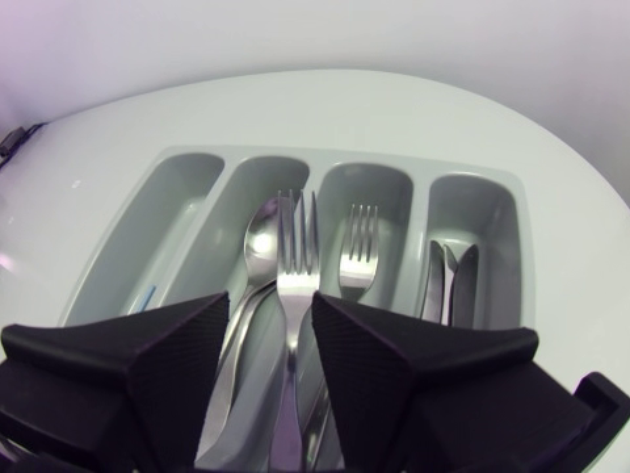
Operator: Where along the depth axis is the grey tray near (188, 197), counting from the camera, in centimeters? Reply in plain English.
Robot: The depth of the grey tray near (188, 197) is 25.9 cm.
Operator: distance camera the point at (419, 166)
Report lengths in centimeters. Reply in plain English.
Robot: The point at (419, 166) lies at roughly 17.2 cm from the camera.
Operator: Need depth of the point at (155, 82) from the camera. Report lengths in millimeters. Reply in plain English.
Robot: The point at (155, 82) is at a depth of 499 mm.
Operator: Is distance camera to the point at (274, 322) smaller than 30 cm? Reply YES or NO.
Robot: YES.
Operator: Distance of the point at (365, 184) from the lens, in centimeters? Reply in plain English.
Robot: The distance from the camera to the point at (365, 184) is 19.0 cm.
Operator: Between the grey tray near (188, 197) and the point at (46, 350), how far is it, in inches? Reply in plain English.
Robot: The distance of the point at (46, 350) from the grey tray near (188, 197) is about 9.6 in.
